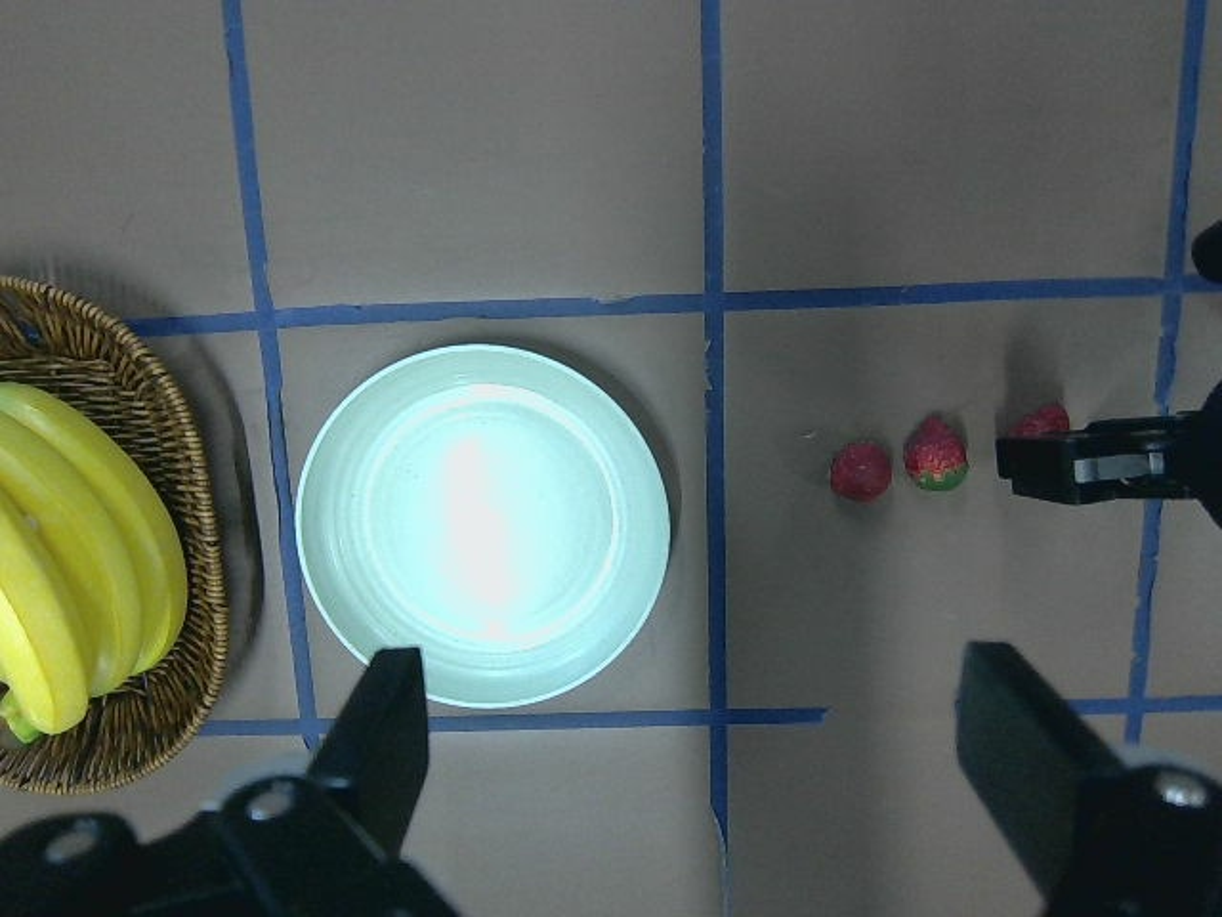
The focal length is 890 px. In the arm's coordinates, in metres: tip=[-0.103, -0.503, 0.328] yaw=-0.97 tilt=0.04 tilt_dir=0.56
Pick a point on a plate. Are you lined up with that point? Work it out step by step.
Plate: at (485, 516)
Going straight down, the gripper lands at: (661, 426)
Error right in the image ≈ -0.097 m
Error up in the image ≈ -0.048 m
Image right, in the arm's axes = (cos(yaw), sin(yaw)) = (cos(-0.97), sin(-0.97)) = (0.565, -0.825)
Image up, in the arm's axes = (-sin(yaw), cos(yaw)) = (0.825, 0.565)
Move = error right * image right + error up * image up = -0.097 * (0.565, -0.825) + (-0.048) * (0.825, 0.565) = (-0.094, 0.053) m
Goal = tip + move = (-0.103, -0.503) + (-0.094, 0.053) = (-0.197, -0.450) m
Length of the move = sqrt((-0.094)^2 + 0.053^2) = 0.108 m
Lined up (within 0.02 m)? 0.108 >= 0.02, so no
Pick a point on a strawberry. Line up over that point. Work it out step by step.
Strawberry: at (936, 453)
Going straight down, the gripper lands at: (661, 426)
Error right in the image ≈ 0.139 m
Error up in the image ≈ -0.013 m
Image right, in the arm's axes = (cos(yaw), sin(yaw)) = (cos(-0.97), sin(-0.97)) = (0.565, -0.825)
Image up, in the arm's axes = (-sin(yaw), cos(yaw)) = (0.825, 0.565)
Move = error right * image right + error up * image up = 0.139 * (0.565, -0.825) + (-0.013) * (0.825, 0.565) = (0.068, -0.122) m
Goal = tip + move = (-0.103, -0.503) + (0.068, -0.122) = (-0.035, -0.625) m
Length of the move = sqrt(0.068^2 + (-0.122)^2) = 0.140 m
Lined up already (within 0.02 m)? 0.140 >= 0.02, so no
